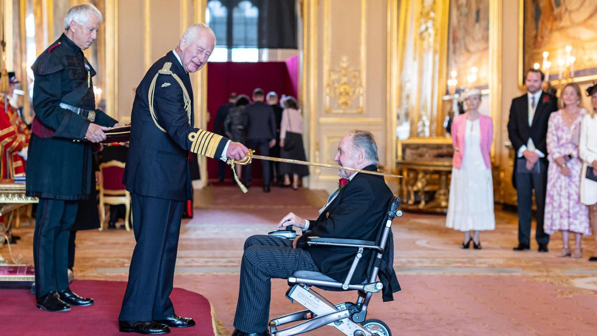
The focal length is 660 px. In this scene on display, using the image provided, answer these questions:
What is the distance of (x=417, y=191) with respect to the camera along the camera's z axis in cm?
947

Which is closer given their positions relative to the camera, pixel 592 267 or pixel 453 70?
pixel 592 267

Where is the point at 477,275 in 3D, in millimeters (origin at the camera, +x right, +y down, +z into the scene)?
(1345, 809, 4957)

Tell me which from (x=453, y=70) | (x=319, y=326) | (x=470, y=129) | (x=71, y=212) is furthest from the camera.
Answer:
(x=453, y=70)

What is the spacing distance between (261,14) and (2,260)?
978 cm

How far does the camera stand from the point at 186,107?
3.08 meters

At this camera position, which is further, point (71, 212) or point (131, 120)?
point (71, 212)

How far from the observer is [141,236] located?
3.06m

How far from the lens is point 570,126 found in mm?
5805

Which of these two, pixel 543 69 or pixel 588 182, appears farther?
pixel 543 69

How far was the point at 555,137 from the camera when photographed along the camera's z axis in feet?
19.2

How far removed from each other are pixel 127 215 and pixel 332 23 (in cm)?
517

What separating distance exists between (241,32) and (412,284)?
10.0 m

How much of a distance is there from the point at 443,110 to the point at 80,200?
7700 millimetres

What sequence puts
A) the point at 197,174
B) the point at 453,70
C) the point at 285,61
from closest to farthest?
1. the point at 197,174
2. the point at 453,70
3. the point at 285,61

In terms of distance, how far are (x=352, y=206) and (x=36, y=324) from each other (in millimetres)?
1658

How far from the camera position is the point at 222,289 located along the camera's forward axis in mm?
4406

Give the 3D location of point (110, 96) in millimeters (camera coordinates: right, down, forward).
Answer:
(-2981, -1134, 10461)

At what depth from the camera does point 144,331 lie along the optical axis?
3.05 metres

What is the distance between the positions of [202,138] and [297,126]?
7711 millimetres

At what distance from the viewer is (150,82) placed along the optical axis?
9.83 feet

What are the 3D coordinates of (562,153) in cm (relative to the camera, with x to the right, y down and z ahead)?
(234, -13, 584)

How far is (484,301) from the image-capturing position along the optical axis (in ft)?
13.6
